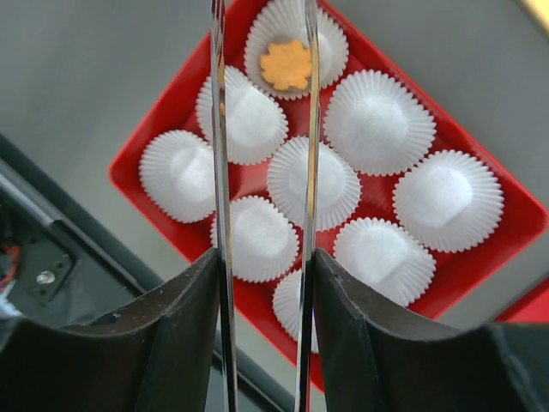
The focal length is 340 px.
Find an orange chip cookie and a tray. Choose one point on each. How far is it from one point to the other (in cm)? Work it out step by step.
Orange chip cookie: at (286, 66), depth ≈ 26.0 cm
Tray: at (460, 270), depth ≈ 24.6 cm
Offset across the image ≈ 20.1 cm
Depth offset = 26.0 - 24.6 = 1.4 cm
Distance = sqrt(offset across the image^2 + depth offset^2) = sqrt(20.1^2 + 1.4^2) = 20.1 cm
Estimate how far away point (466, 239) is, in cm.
24.8
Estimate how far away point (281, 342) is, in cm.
26.7
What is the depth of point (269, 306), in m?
0.288
